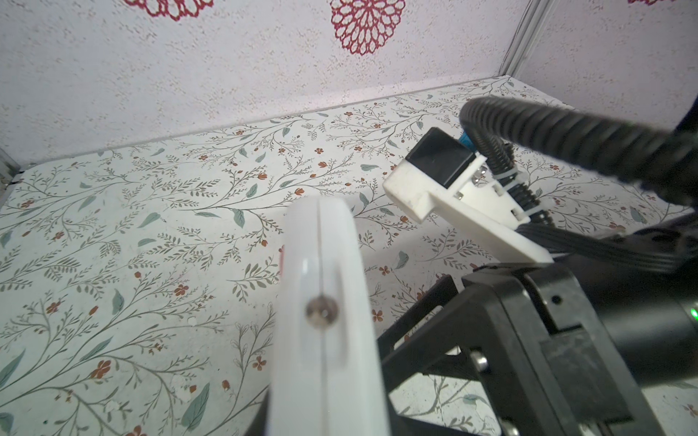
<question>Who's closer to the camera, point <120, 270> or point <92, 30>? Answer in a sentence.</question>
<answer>In the depth comparison of point <120, 270> and point <92, 30>, the closer one is point <120, 270>.</answer>
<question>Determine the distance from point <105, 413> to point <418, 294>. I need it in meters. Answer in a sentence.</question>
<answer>Going straight from point <105, 413> to point <418, 294> covers 0.319 m.</answer>
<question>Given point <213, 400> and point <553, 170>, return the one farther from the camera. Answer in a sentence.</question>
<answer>Of the two, point <213, 400> and point <553, 170>, the farther is point <553, 170>.</answer>
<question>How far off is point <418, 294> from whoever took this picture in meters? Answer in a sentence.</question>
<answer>Point <418, 294> appears at a camera distance of 0.283 m.</answer>
